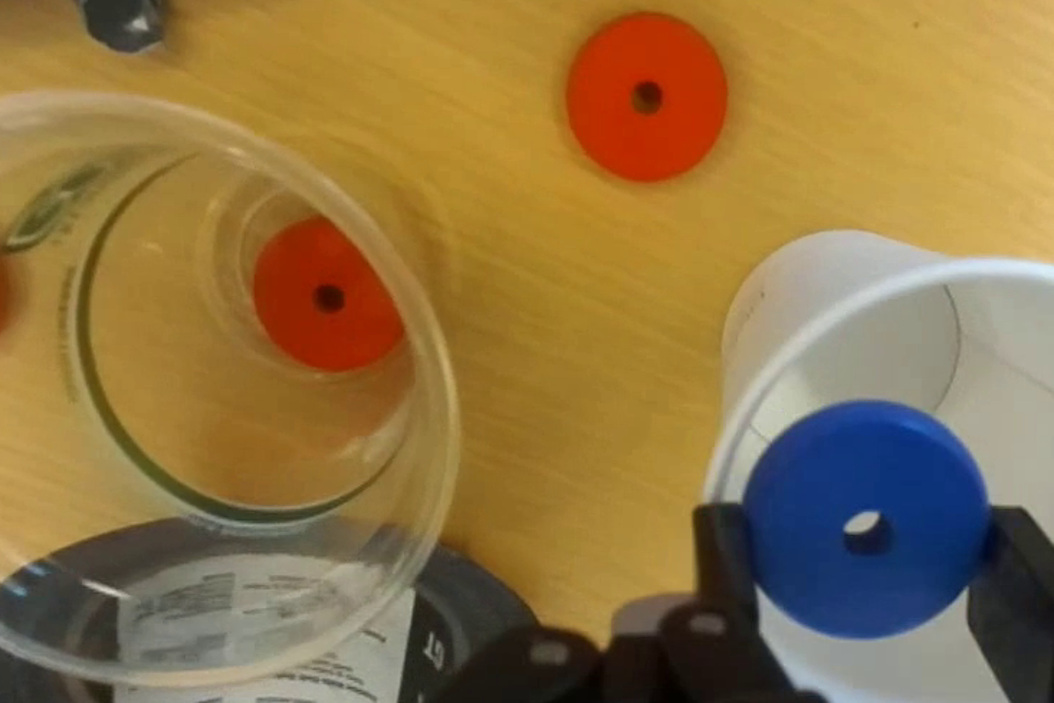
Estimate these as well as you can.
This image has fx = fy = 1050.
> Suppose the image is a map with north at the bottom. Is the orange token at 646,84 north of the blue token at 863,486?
no
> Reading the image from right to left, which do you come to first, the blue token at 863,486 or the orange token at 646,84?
the blue token
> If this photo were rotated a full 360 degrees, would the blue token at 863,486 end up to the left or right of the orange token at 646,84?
right
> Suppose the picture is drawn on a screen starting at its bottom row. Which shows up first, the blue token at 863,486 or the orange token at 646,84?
the blue token
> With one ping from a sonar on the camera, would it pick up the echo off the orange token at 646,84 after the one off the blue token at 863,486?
yes
